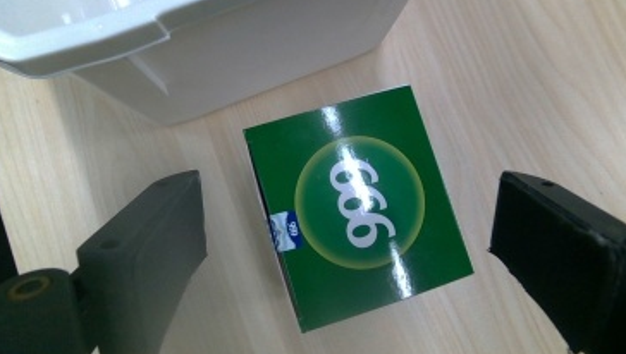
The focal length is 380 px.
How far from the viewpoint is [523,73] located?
243 millimetres

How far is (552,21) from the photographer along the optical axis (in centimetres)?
24.8

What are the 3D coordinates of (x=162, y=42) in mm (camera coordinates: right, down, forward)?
(-50, -45, 123)

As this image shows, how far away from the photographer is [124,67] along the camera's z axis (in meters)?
0.130

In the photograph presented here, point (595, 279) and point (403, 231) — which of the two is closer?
point (595, 279)

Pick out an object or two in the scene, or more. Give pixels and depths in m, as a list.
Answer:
- empty white bin (174,12): 0.107 m

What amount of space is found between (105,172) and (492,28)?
26.4cm

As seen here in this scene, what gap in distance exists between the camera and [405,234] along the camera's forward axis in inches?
6.04

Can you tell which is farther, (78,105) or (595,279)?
(78,105)

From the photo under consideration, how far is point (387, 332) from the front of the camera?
0.223 meters

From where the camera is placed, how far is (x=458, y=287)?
22.8 centimetres

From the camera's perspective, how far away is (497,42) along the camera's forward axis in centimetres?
24.5

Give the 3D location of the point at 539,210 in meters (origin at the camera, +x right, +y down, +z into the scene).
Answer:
(0.049, 0.007, 0.080)

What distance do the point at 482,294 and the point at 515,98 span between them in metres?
0.127

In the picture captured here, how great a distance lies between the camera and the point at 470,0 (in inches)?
9.71

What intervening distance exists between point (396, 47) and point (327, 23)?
0.092m

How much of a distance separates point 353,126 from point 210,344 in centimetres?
15.2

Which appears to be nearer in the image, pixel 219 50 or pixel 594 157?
pixel 219 50
